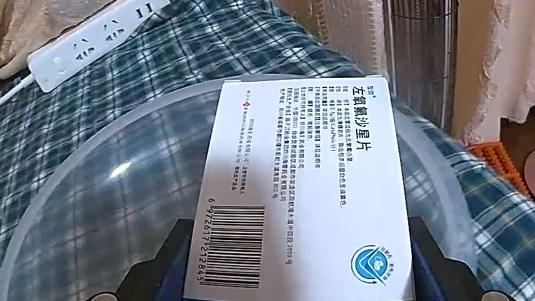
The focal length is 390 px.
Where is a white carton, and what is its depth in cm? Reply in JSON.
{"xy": [298, 279], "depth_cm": 9.8}
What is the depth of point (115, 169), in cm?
22.9
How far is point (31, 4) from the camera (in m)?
0.402
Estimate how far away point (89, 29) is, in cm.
38.1
